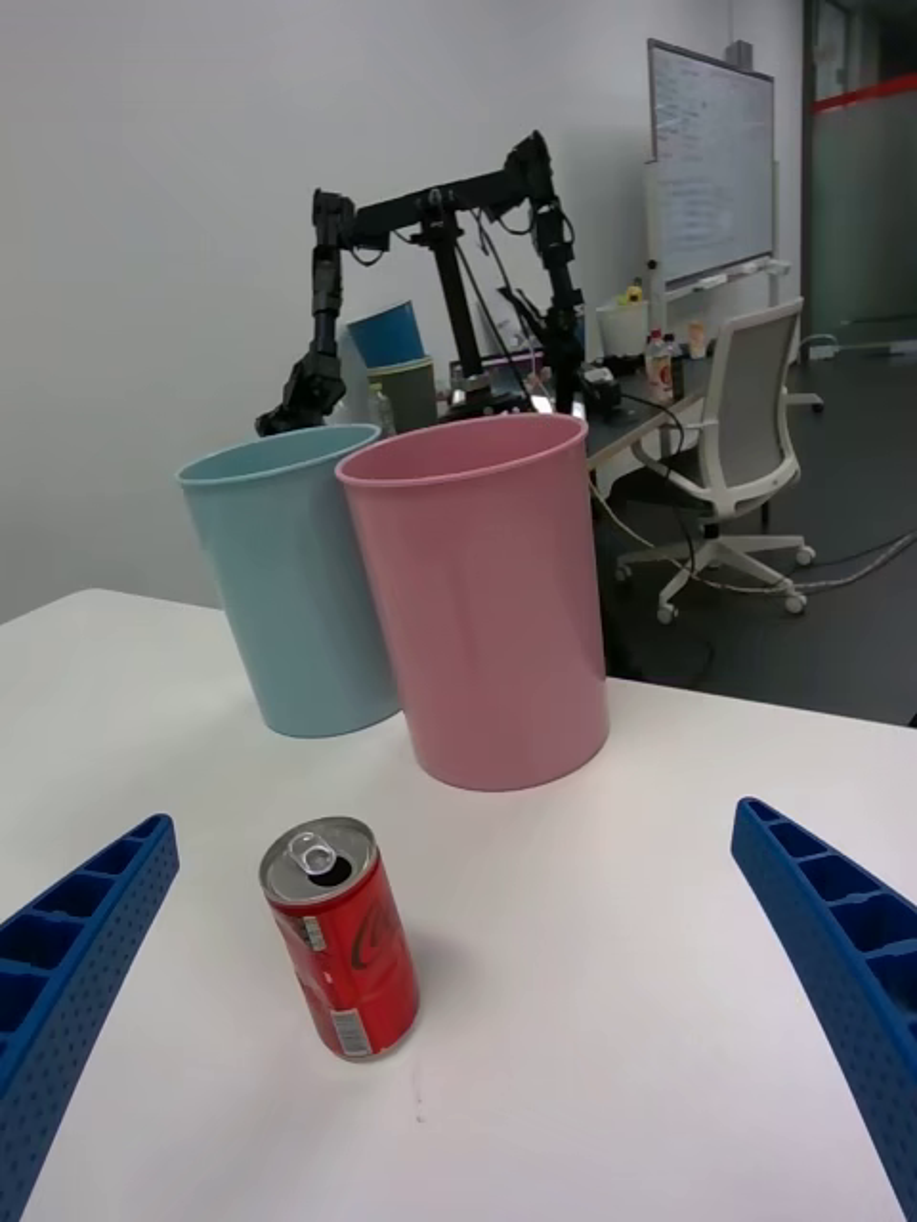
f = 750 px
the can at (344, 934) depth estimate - 31.4 centimeters.
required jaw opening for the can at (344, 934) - 5.0 centimeters.
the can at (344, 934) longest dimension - 11.7 centimeters.
